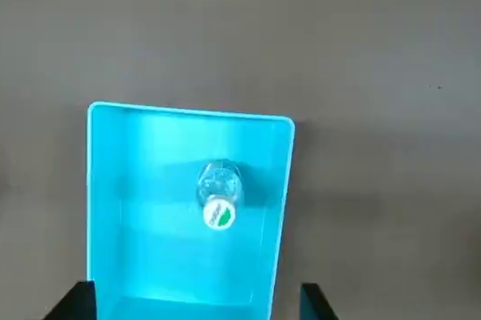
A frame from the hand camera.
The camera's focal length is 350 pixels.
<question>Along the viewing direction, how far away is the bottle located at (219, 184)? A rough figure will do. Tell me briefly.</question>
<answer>40 cm, roughly.</answer>
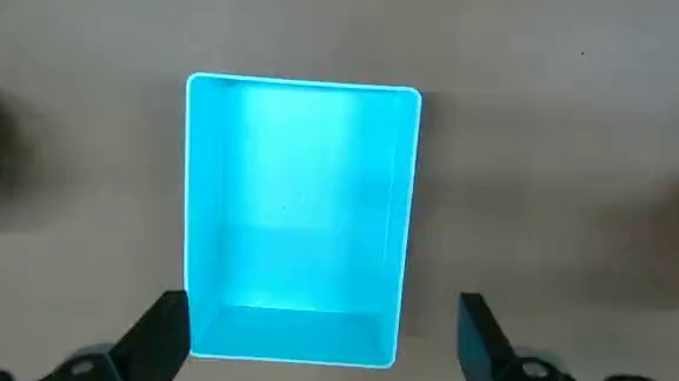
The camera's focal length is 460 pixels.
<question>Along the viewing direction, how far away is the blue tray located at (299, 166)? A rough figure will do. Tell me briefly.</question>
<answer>59 cm, roughly.</answer>
